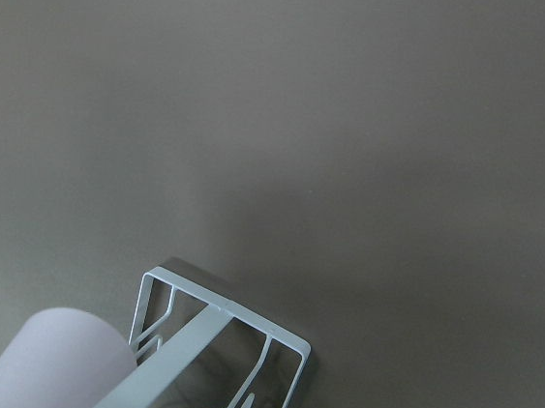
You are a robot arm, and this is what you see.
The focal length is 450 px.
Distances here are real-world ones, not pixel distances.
The segment joining pixel (231,325) and pixel (464,11) has a length of 25.1 cm.
Of pixel (40,107) and pixel (482,364), the camera is closer to pixel (482,364).
The distance from the camera to pixel (443,294) is 27.1 cm.
The 3D distance between pixel (40,107) and pixel (443,294) comes to 32.7 cm.
Depth comparison of pixel (169,171) and pixel (464,11): the farther is pixel (169,171).
Pixel (219,315) sits 31.0 cm from the camera.
